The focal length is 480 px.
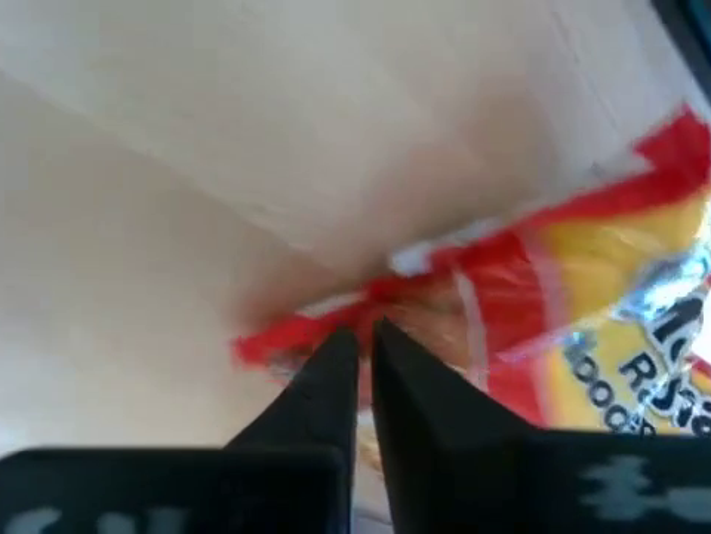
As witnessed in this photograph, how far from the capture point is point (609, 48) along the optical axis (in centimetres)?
11.7

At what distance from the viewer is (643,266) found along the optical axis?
11.5 centimetres

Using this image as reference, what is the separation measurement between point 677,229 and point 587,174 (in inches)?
1.11

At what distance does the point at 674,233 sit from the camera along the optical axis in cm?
11.4

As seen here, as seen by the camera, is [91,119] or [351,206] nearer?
[91,119]

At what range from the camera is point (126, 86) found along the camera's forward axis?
0.089m

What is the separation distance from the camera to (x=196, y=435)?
13.8 cm

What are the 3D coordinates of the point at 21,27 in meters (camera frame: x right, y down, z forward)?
(-0.059, -0.042, 0.079)

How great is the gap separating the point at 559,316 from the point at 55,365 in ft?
0.397

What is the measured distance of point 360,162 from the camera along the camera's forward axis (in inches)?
4.41

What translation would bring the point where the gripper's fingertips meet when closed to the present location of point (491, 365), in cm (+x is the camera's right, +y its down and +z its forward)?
(3.1, 0.4, 0.5)

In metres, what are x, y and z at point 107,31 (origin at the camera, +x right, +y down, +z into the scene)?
(-0.045, -0.043, 0.083)

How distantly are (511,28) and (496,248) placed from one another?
0.159ft

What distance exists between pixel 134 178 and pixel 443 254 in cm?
7.3

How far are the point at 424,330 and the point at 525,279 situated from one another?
2.6cm

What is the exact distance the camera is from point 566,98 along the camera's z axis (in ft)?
0.396

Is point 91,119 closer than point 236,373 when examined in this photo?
Yes

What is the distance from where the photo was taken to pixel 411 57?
0.104m

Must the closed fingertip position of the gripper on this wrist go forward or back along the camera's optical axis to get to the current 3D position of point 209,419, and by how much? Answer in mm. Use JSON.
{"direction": "forward", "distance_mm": 27}

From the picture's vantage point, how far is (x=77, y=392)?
11.8cm

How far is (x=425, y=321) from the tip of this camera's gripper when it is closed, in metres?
0.021

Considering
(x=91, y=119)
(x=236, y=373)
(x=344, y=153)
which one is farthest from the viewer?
(x=236, y=373)

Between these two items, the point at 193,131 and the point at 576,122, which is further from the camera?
the point at 576,122

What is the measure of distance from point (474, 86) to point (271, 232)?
5.7 cm

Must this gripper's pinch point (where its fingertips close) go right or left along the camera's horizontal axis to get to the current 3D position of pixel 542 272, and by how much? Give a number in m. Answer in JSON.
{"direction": "right", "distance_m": 0.042}

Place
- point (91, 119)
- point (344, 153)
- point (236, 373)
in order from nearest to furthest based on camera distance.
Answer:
point (91, 119), point (344, 153), point (236, 373)

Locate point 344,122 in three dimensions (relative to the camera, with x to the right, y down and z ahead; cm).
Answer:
(-0.3, -3.2, 10.6)
